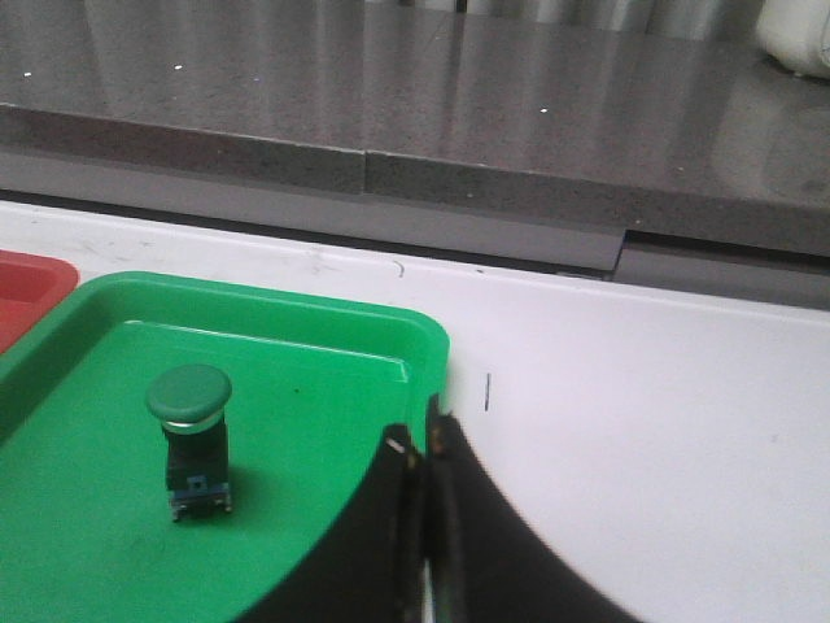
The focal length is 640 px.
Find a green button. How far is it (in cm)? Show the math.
Position in the image: (188, 392)
Endpoints: (147, 394), (230, 394)
Apparent span = 230 - 147 = 83 px
Physical span ≈ 3.7 cm
Depth = focal length × physical span / apparent span = 640 × 3.7 / 83 = 28.5 cm
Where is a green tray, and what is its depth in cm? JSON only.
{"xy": [324, 370], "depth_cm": 43.4}
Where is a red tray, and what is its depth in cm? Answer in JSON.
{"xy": [35, 282], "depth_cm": 46.1}
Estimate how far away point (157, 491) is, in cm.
34.3
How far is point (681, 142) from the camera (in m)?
0.60
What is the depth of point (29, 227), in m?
0.56
